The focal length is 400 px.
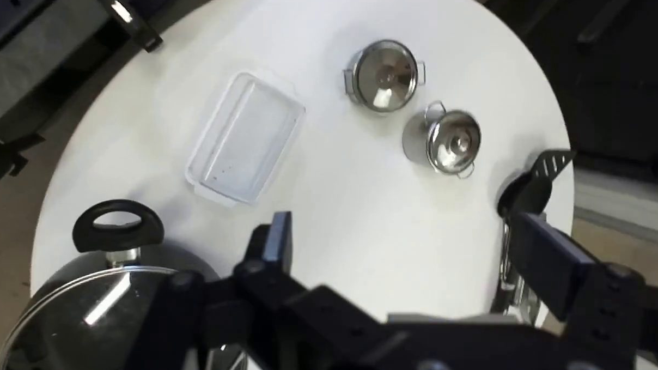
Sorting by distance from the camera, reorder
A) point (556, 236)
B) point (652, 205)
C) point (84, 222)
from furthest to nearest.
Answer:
1. point (652, 205)
2. point (84, 222)
3. point (556, 236)

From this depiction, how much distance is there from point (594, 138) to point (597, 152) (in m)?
0.038

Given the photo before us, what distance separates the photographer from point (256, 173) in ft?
1.798

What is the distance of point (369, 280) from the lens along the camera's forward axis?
65.0 centimetres

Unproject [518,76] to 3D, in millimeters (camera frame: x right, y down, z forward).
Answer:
(311, -179, 659)

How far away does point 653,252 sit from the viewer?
3.509 feet

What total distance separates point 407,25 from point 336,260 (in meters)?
0.365

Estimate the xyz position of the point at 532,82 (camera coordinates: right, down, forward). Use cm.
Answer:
(34.2, -17.2, 67.3)

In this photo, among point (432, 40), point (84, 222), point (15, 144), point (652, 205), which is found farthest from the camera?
point (652, 205)

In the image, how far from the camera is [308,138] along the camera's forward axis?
0.564 metres

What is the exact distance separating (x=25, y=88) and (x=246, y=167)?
0.251 meters

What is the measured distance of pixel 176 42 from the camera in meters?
0.476

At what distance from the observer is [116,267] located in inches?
15.50

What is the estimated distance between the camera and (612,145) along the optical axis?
1006 mm

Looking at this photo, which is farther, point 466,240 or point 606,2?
point 606,2

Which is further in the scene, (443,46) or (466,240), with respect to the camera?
(466,240)

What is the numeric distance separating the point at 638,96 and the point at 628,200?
25.8 centimetres

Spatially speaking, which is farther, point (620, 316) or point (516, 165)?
point (516, 165)

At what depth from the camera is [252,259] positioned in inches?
4.77

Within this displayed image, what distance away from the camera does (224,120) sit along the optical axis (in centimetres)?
51.7

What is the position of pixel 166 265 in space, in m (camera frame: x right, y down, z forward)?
(-0.175, 0.086, 0.430)

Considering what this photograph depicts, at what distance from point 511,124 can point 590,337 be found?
2.162 ft

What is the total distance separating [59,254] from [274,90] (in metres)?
0.334
